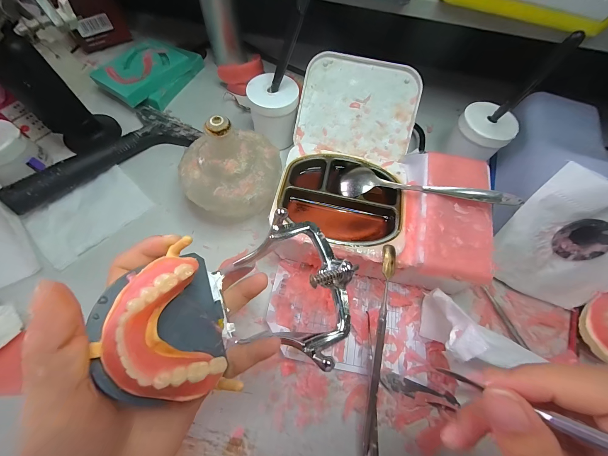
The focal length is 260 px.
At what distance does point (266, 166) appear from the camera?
23.4 centimetres

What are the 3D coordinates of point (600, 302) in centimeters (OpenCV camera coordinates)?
(25.7, 6.5, 22.3)

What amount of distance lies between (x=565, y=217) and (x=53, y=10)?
1.706 ft

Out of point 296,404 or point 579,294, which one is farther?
point 579,294

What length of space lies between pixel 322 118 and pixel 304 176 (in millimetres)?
77

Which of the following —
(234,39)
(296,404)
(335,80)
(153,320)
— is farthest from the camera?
(234,39)

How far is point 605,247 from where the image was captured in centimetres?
21.0

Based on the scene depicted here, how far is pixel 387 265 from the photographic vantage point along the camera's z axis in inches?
8.15

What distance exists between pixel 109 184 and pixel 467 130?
38.8 cm

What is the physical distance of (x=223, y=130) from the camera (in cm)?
19.4

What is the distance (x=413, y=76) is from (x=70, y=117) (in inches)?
14.56

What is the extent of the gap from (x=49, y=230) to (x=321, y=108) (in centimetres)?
30.3

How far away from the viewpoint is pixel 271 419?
200 millimetres

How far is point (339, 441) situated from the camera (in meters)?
0.198

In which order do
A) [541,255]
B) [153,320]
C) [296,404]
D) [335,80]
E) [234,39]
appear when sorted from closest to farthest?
1. [153,320]
2. [296,404]
3. [541,255]
4. [335,80]
5. [234,39]

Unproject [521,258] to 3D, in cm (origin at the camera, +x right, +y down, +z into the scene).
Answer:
(19.9, 2.8, 23.6)

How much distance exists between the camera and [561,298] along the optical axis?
9.63 inches

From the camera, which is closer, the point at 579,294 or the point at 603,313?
the point at 603,313

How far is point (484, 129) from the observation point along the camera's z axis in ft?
0.846

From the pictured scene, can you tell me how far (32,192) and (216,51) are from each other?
11.00 inches

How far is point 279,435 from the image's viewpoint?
19.7 cm

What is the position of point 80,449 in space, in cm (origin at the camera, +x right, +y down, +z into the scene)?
(-8.8, 8.7, 10.1)

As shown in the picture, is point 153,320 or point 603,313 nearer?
point 153,320
